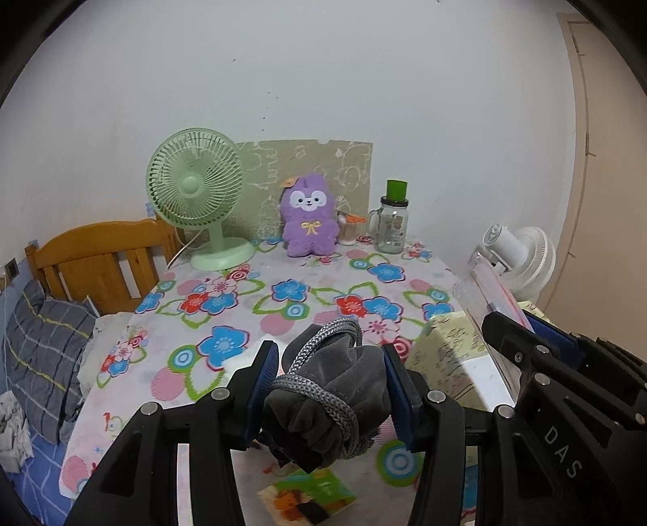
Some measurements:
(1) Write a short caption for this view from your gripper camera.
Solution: A robot gripper holds a bundle of dark grey fabric over a flower-patterned table with a green fan and a purple toy at the back.
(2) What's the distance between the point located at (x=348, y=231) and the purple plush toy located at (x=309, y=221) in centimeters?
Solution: Straight line: 12.1 cm.
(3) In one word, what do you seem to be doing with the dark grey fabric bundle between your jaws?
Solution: Grasping
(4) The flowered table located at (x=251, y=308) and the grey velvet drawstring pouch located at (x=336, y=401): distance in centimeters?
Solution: roughly 37.2 cm
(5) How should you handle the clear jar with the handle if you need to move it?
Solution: Grip it gently but firmly around its body or handle and keep it upright, since it may be breakable.
